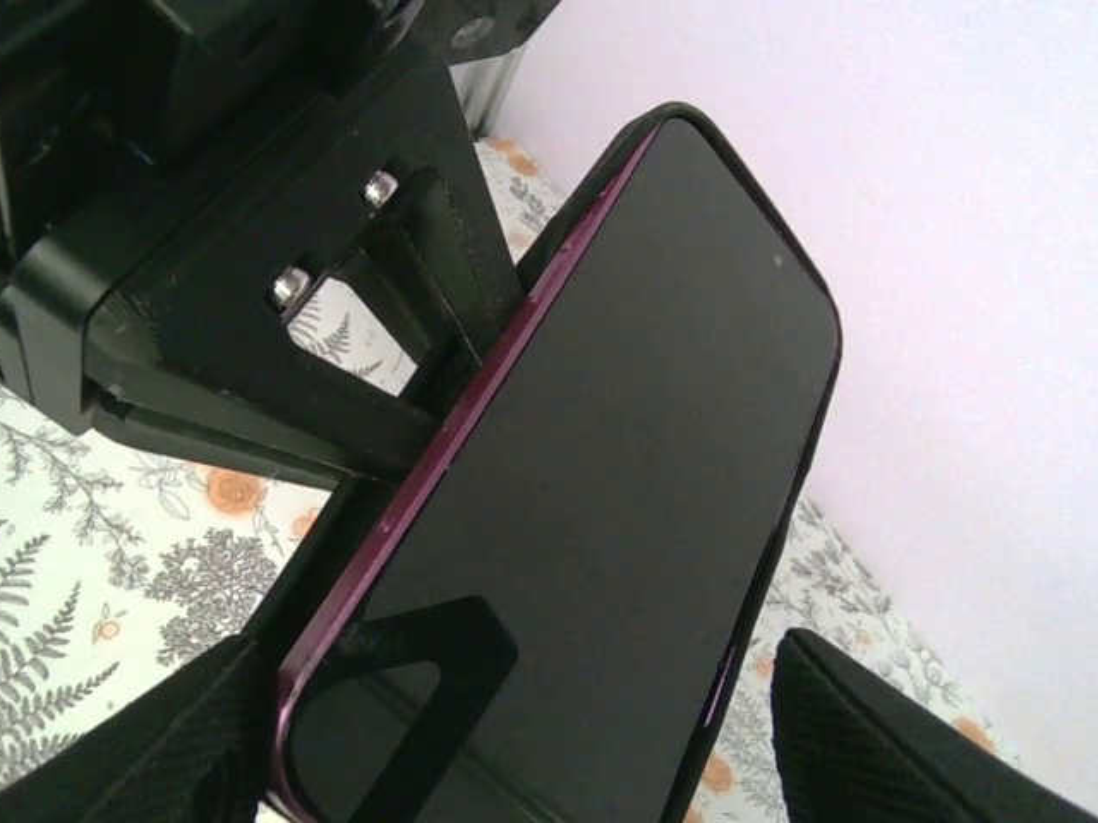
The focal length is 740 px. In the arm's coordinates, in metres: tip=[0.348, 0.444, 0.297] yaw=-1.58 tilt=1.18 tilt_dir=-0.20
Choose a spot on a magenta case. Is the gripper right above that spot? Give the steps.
Magenta case: pixel (421, 477)
Where the gripper would land: (514, 691)
Gap right in the picture ≈ -0.018 m
Gap up in the picture ≈ 0.022 m
Picture right, in the arm's axes = (cos(yaw), sin(yaw)) = (cos(-1.58), sin(-1.58)) = (-0.009, -1.000)
Picture up, in the arm's axes = (-sin(yaw), cos(yaw)) = (1.000, -0.009)
Move = gap right · picture right + gap up · picture up = -0.018 · (-0.009, -1.000) + 0.022 · (1.000, -0.009) = (0.022, 0.018) m
Target = tip + move = (0.348, 0.444) + (0.022, 0.018) = (0.370, 0.462) m
Length of the move = √(0.022² + 0.018²) = 0.028 m
Lined up (within 0.02 m)? 0.028 ≥ 0.02, so no
